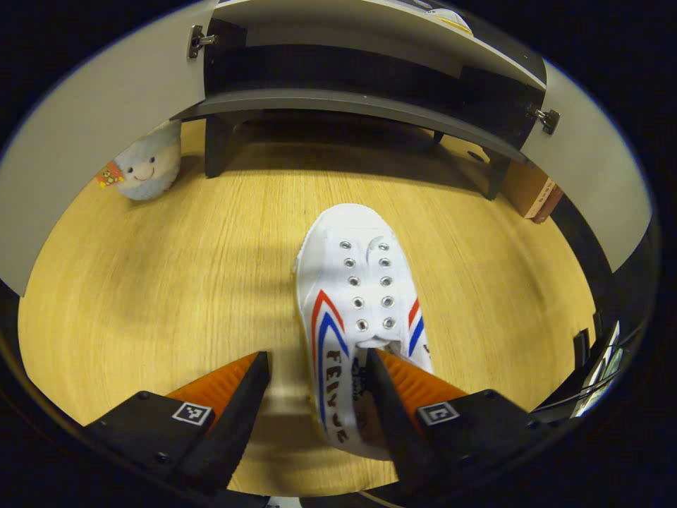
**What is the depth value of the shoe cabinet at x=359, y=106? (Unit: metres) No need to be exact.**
0.17 metres

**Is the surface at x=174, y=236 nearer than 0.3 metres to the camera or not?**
yes

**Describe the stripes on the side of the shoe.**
The side of the shoe has red and blue stripes that meet in a pointed chevron.

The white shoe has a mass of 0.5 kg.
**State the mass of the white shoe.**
0.5 kg

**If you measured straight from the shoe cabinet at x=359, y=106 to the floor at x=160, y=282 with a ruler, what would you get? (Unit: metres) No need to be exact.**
0.26 metres

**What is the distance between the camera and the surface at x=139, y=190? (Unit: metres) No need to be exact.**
0.18 metres

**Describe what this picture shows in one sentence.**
A gripper with orange and black fingers holds a white sneaker over a light wood-grain surface, in front of a dark cabinet with its pale doors open.

